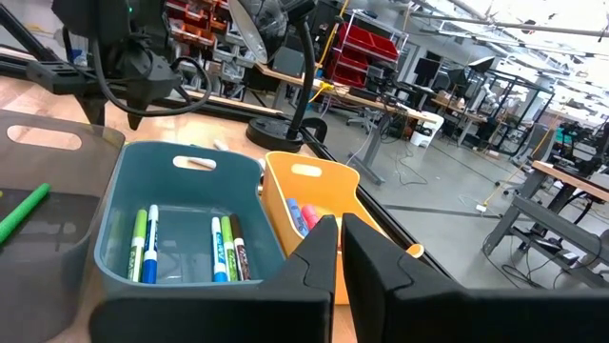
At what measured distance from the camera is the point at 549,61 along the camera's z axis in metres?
4.748

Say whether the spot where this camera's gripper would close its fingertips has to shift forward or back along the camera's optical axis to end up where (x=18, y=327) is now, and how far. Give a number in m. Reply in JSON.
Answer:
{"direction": "forward", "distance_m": 0.076}

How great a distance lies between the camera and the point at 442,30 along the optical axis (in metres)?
5.083

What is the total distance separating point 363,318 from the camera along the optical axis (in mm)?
78

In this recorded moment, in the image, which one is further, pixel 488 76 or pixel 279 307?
pixel 488 76

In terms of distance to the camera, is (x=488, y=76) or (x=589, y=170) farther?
(x=488, y=76)

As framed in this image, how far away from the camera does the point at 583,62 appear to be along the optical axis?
449.7cm

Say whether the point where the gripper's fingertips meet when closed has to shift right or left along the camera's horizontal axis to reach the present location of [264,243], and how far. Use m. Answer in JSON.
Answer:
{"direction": "left", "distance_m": 0.054}

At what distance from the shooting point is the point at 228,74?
254.3cm

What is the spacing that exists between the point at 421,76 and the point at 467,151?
159.6cm

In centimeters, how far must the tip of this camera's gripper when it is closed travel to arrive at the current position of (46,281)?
18.1

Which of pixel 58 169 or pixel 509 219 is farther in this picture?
pixel 509 219

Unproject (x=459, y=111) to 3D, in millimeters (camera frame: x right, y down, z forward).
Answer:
(2534, -1021, 5051)

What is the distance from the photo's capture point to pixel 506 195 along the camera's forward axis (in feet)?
13.061

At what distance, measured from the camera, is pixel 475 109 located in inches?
201.96

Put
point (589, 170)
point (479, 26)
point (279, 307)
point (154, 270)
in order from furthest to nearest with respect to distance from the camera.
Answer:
point (479, 26) → point (589, 170) → point (154, 270) → point (279, 307)

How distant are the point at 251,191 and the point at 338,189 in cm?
14.1

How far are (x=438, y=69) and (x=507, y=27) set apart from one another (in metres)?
1.306

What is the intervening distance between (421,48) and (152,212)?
5.671 metres

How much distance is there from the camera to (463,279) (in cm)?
211.6

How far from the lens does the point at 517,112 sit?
493.3 centimetres

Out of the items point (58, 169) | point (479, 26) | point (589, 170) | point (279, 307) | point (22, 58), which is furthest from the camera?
point (479, 26)

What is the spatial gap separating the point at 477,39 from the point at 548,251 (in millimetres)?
3905

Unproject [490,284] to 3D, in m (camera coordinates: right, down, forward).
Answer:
(1.317, 0.787, 2.170)

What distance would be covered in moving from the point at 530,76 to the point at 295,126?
5812 millimetres

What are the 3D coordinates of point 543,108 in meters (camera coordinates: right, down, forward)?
(3.694, -1.019, 4.719)

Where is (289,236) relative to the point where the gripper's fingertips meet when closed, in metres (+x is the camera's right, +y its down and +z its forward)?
(-0.026, 0.040, 0.178)
